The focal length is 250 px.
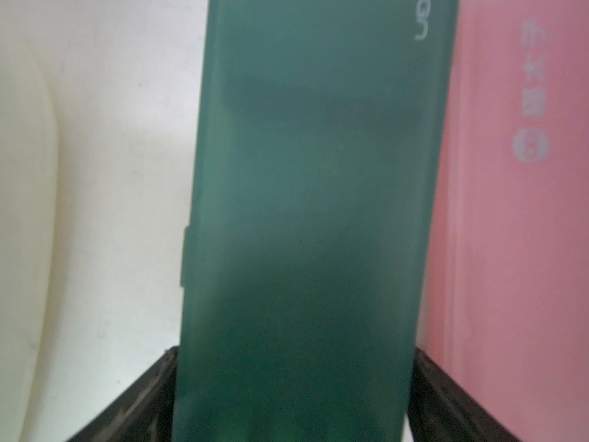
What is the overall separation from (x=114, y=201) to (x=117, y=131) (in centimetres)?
2.5

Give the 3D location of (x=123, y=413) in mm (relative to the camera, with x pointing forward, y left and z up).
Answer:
(67, 47, -49)

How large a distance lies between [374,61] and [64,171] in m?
0.118

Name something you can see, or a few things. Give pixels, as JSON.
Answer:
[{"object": "dark green pencil case", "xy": [300, 190]}]

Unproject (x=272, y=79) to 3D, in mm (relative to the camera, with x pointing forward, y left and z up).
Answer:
(76, 7, 41)

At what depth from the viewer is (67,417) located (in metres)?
0.096

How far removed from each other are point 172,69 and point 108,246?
68mm

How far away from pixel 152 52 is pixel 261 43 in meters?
0.047

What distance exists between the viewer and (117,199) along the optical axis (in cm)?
9.3

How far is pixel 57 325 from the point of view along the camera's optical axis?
94mm

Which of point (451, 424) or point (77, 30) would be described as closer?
point (451, 424)

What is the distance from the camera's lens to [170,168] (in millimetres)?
93

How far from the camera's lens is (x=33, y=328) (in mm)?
92

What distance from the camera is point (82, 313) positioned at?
0.307 feet

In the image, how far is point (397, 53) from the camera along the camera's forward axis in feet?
0.260

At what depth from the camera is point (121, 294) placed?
9.4 centimetres
